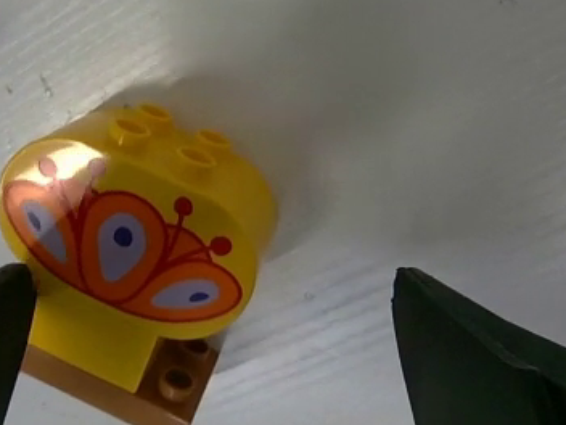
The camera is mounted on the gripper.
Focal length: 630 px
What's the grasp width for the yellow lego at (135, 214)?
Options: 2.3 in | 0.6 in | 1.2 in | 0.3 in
2.3 in
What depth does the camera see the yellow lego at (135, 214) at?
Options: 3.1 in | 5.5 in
5.5 in
